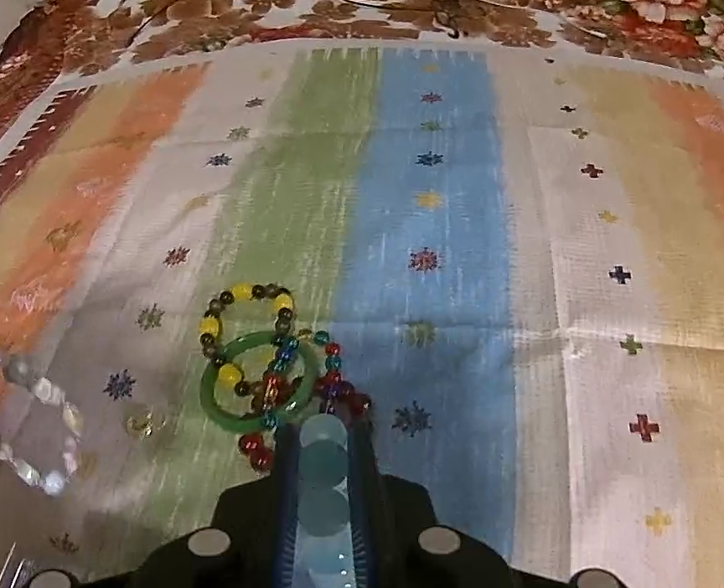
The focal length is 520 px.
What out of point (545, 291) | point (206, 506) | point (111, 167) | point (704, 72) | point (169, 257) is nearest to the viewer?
point (206, 506)

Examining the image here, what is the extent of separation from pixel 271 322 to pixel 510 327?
6.06 inches

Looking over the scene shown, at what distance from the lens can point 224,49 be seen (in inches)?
25.04

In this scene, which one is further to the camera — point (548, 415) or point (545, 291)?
point (545, 291)

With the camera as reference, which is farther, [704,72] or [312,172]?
[704,72]

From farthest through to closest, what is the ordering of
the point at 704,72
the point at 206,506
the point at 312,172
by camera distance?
1. the point at 704,72
2. the point at 312,172
3. the point at 206,506

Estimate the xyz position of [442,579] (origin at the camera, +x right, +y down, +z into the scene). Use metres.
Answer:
(0.013, 0.044, 0.071)

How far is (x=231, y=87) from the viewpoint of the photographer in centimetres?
55.8

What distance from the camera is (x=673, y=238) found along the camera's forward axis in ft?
1.156

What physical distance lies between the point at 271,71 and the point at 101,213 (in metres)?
0.274

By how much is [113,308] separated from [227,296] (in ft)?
0.306

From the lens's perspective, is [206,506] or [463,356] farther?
[463,356]

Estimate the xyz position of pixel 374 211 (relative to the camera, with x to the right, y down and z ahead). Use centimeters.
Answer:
(1.0, -6.3, 39.1)

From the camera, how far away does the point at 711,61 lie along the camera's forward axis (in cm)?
56.4

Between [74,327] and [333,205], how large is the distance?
0.222m

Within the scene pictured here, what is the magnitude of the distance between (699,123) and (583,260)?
0.985ft

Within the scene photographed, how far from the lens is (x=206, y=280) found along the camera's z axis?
363mm

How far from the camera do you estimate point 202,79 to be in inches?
22.88

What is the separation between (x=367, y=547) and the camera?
0.078 metres

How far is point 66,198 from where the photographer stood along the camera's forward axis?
17.86 inches

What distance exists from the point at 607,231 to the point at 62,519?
42.4 centimetres

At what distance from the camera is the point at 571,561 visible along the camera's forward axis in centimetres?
21.8

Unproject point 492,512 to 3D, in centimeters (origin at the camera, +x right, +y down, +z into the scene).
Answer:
(6.8, 11.0, 24.1)
